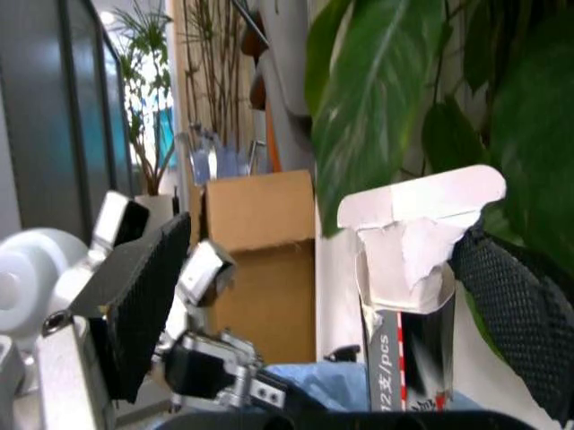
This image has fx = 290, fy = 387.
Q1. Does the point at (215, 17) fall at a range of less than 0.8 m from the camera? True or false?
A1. false

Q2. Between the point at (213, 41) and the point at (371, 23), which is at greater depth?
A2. the point at (213, 41)

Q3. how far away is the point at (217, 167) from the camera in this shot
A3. 1.359 m

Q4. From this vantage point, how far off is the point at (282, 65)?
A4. 1.124 m

